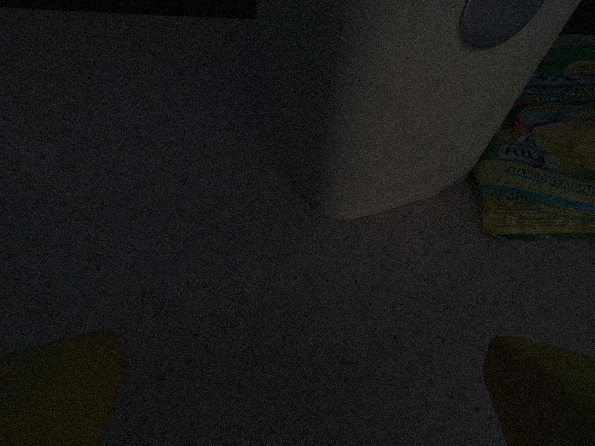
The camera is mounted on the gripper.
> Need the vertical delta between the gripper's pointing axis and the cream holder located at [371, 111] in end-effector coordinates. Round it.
up by 5 cm
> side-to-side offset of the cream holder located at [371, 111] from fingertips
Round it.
right by 3 cm
